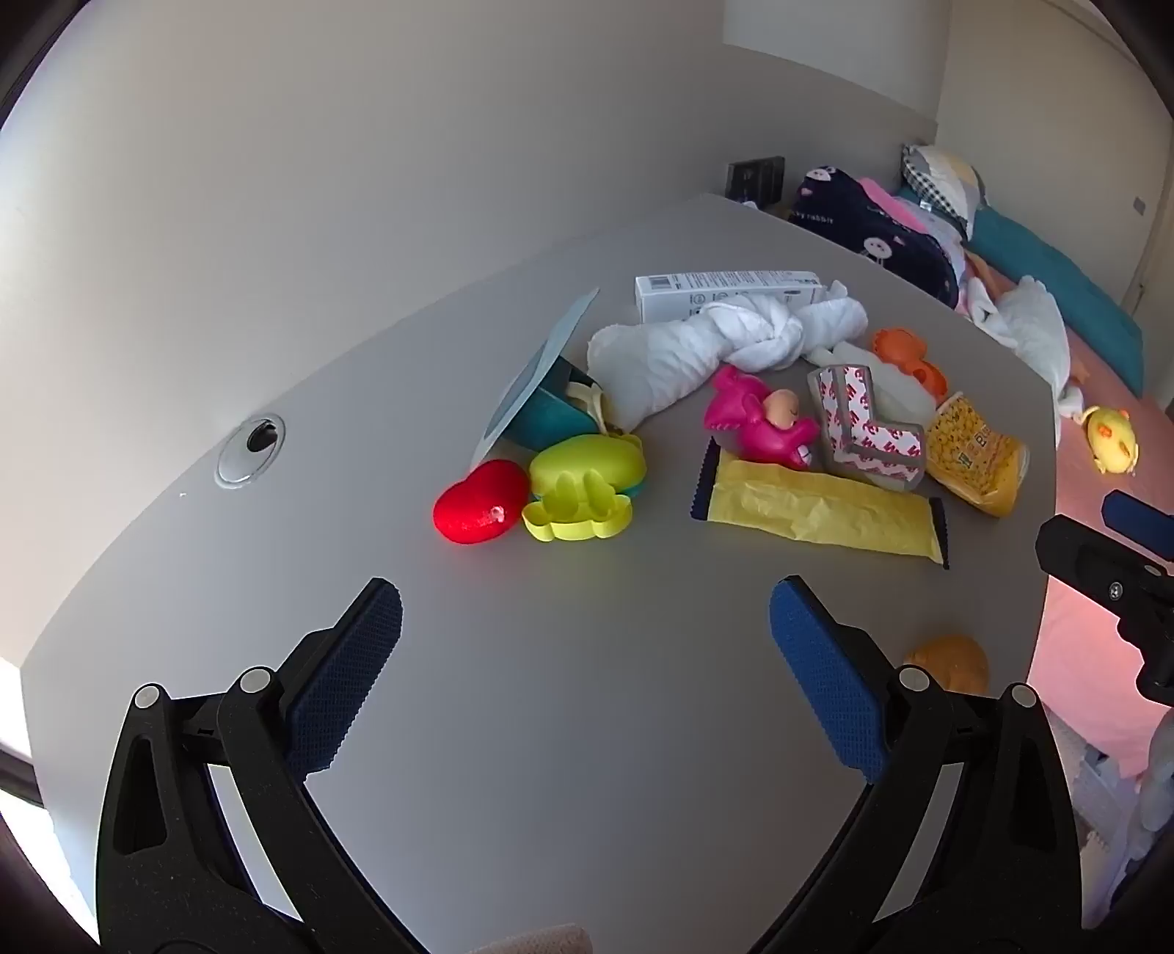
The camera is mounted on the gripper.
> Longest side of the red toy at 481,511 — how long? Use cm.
It's about 4.7 cm long.
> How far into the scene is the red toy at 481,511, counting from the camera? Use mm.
Somewhere near 184 mm.
